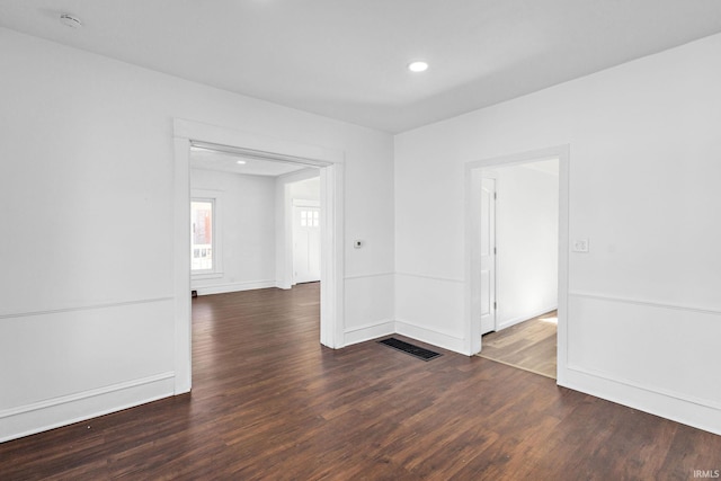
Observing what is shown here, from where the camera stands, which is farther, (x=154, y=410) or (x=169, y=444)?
(x=154, y=410)

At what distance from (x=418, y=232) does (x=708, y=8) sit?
118 inches

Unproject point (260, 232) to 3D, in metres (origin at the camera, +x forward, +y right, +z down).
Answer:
(8.42, -2.36, -0.19)

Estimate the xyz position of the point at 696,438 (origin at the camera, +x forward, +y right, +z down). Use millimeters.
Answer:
(2361, 2237, 1319)

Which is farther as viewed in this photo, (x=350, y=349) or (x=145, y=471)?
(x=350, y=349)

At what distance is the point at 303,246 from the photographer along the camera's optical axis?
941 cm

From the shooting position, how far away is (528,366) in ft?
11.8

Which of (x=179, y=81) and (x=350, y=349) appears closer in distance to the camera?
(x=179, y=81)

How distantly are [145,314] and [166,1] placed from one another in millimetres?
2224

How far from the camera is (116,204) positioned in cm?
273

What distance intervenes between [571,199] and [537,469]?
2.15m

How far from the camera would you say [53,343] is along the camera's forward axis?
2498mm

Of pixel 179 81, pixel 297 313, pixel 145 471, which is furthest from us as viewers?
pixel 297 313

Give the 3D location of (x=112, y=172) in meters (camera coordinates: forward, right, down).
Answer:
(2.71, -1.89, -0.52)

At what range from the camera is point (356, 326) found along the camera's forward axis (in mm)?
4359

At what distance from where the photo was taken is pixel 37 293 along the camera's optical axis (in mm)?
2441

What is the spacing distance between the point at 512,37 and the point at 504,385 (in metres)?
2.79

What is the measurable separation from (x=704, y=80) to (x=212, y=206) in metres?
7.74

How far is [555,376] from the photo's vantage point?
3.34 meters

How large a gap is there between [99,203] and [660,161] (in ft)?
13.8

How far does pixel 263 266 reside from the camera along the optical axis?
27.7 feet

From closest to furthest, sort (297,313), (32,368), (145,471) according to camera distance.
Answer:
1. (145,471)
2. (32,368)
3. (297,313)

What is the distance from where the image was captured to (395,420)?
2598 mm
